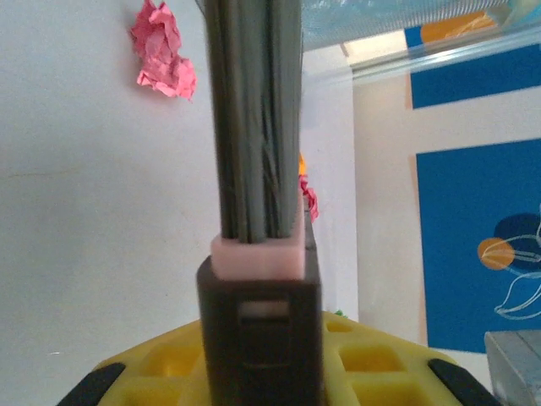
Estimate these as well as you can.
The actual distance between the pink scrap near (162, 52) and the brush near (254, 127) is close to 196 mm.
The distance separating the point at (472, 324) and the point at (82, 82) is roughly 749 mm.
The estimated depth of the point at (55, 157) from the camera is 170 mm.
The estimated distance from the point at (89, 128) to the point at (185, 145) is 80 mm.
